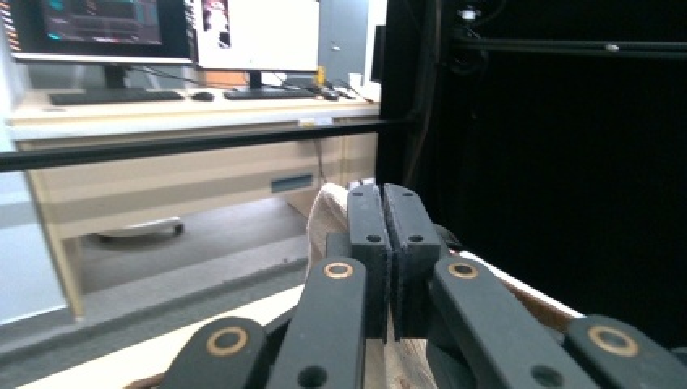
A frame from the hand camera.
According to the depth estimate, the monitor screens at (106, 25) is 4.5 ft from the camera.
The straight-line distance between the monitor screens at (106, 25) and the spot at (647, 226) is 6.7 ft.
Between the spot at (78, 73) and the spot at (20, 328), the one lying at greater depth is the spot at (78, 73).
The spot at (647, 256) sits 3.5 ft from the camera.
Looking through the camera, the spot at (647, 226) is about 3.5 ft away.
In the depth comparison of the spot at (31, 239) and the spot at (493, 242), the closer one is the spot at (31, 239).
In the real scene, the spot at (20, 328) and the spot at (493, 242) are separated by 6.0 ft, point to point.
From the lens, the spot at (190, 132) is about 4.2 ft away.
